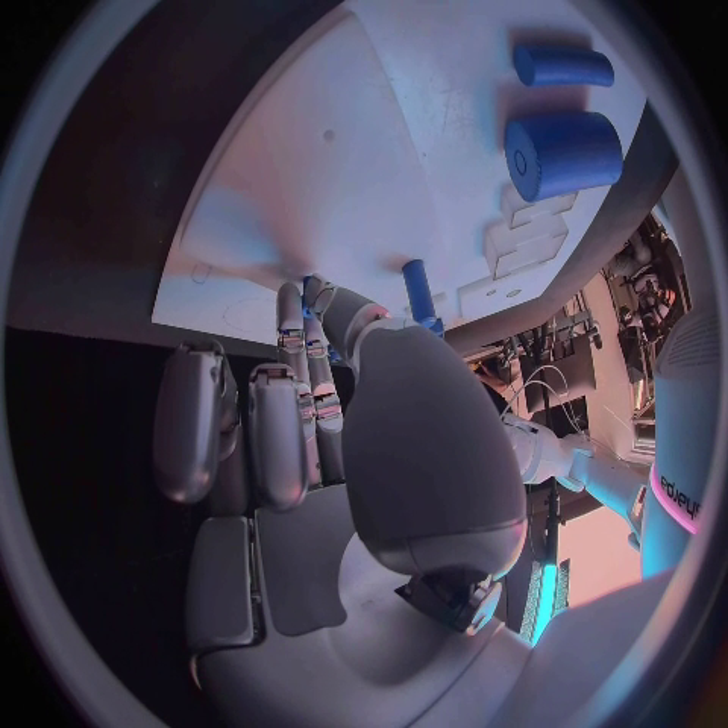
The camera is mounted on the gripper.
Operator: What distance is there between pixel column 240, row 247 and pixel column 478, row 279?
[A] 12.8cm
[B] 39.1cm
[C] 22.4cm
Robot: C
Operator: Pixel column 417, row 158 from pixel column 449, row 222, distance?
[A] 5.5cm
[B] 38.8cm
[C] 10.6cm
[D] 20.3cm
Robot: A
Operator: How far away does pixel column 478, row 279 sit from the point where this was shot?
[A] 5.0cm
[B] 19.6cm
[C] 9.9cm
Robot: B
Operator: From pixel column 220, row 220, how far is pixel column 232, row 299?
[A] 5.6cm
[B] 8.5cm
[C] 12.9cm
[D] 19.7cm
Robot: B
Operator: Work out how far pixel column 220, row 220 is from the camera's viewpoint.
[A] 7.3cm
[B] 4.0cm
Robot: A
Operator: Could you estimate how much farther pixel column 232, row 299 is from the camera than pixel column 240, row 247?
[A] 5.4cm
[B] 1.2cm
[C] 2.6cm
Robot: A
Operator: What is the distance between the camera and pixel column 337, row 243?
[A] 43.2cm
[B] 22.2cm
[C] 11.4cm
Robot: C
